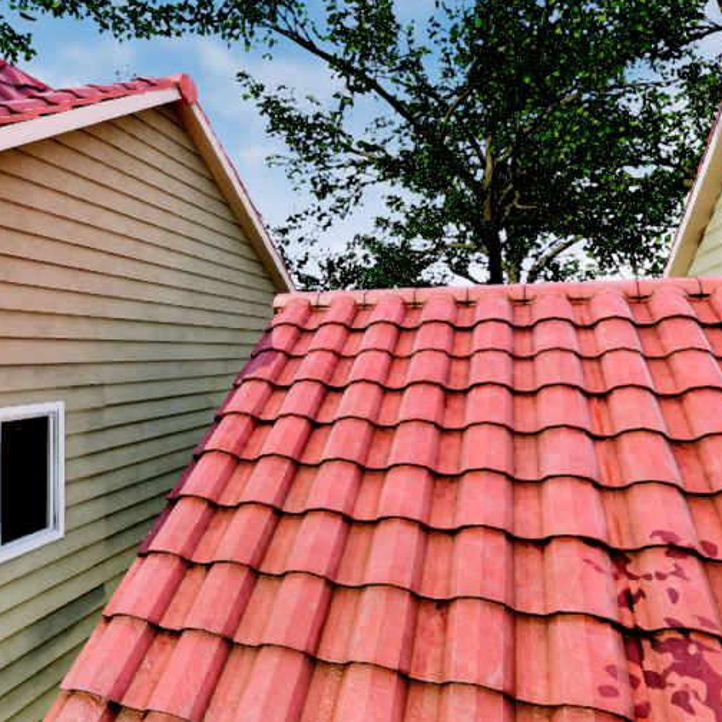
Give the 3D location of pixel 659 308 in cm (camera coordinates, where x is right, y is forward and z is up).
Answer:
(268, 401, 47)

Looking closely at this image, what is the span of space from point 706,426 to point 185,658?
3.68 m

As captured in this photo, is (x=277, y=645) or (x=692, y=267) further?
(x=692, y=267)

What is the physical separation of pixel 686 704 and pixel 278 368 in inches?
147

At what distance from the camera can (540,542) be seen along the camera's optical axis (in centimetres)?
289

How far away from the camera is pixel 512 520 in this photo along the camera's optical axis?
2989mm

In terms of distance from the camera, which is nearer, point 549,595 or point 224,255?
point 549,595

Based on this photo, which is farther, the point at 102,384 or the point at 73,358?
the point at 102,384

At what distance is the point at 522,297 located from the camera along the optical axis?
15.0 feet

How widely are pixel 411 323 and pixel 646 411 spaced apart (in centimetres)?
226

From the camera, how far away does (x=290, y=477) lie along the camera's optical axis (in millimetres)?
3632

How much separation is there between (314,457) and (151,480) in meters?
3.34

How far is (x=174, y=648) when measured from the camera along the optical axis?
294 centimetres

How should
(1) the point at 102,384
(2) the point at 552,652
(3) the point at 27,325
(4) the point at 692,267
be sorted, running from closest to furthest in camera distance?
(2) the point at 552,652 < (3) the point at 27,325 < (1) the point at 102,384 < (4) the point at 692,267

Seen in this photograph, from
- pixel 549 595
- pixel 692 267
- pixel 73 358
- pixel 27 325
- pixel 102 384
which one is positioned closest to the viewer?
pixel 549 595

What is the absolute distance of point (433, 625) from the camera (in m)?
2.71

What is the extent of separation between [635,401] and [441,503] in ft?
5.35

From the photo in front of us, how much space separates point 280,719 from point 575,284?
4.20 meters

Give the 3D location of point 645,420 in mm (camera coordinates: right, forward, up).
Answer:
(2031, 3207, -421)

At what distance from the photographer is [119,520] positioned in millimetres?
5564

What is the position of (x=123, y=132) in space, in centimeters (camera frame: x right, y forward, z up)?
(-282, 552, 273)

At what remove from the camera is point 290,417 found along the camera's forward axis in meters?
4.02

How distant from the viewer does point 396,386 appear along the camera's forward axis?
4.11 meters
